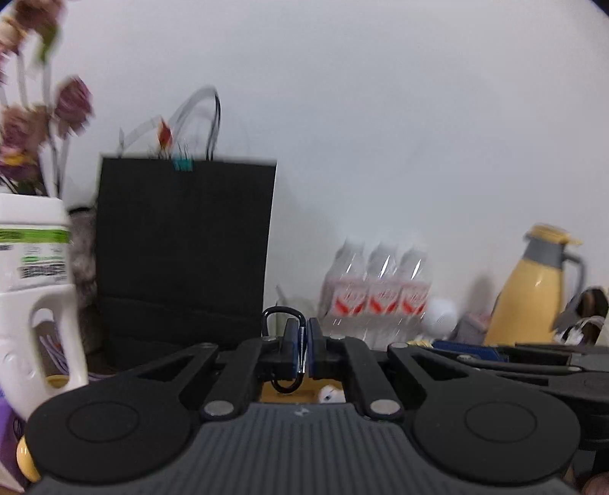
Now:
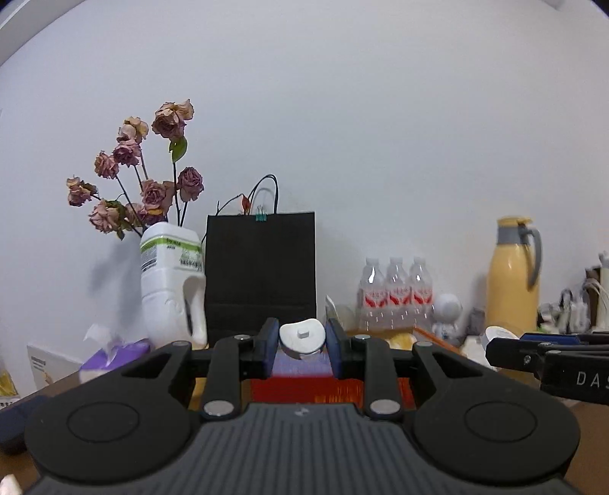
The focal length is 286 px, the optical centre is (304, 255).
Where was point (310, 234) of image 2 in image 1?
[265, 199]
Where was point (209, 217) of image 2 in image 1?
[104, 160]
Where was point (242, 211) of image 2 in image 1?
[156, 151]
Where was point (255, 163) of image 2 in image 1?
[192, 73]
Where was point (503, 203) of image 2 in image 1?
[524, 193]
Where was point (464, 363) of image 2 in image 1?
on the gripper
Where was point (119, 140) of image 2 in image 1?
out of view
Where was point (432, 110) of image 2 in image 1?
[466, 51]
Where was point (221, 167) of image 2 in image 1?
[142, 78]
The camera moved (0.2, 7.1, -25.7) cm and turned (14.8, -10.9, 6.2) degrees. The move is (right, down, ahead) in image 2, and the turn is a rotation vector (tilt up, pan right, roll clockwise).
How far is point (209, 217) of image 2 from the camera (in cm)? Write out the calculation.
Same point in image 1: (104, 160)
Lens distortion: too large to triangulate
Depth by eye ≈ 61.9 cm
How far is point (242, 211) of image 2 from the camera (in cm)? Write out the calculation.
Same point in image 1: (156, 151)
Lens distortion: too large to triangulate
Depth by eye ≈ 64.6 cm
